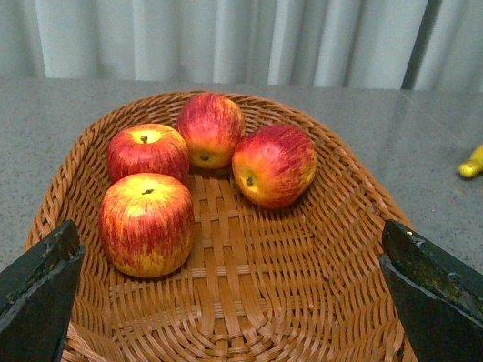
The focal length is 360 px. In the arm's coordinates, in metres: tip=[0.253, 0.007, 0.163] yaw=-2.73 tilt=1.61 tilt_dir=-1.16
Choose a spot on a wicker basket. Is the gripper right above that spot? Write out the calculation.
Wicker basket: pixel (328, 288)
Going straight down, the gripper lands: below the image
Error right in the image ≈ 0.090 m
Error up in the image ≈ 0.098 m
Image right, in the arm's axes = (cos(yaw), sin(yaw)) = (cos(-2.73), sin(-2.73)) = (-0.916, -0.400)
Image up, in the arm's axes = (-sin(yaw), cos(yaw)) = (0.400, -0.916)
Move = error right × image right + error up × image up = 0.090 × (-0.916, -0.400) + 0.098 × (0.400, -0.916) = (-0.043, -0.126) m
Target = tip + move = (0.253, 0.007) + (-0.043, -0.126) = (0.210, -0.119) m
Distance to move = √((-0.043)² + (-0.126)²) = 0.133 m
Lined up (within 0.02 m)? 0.133 ≥ 0.02, so no
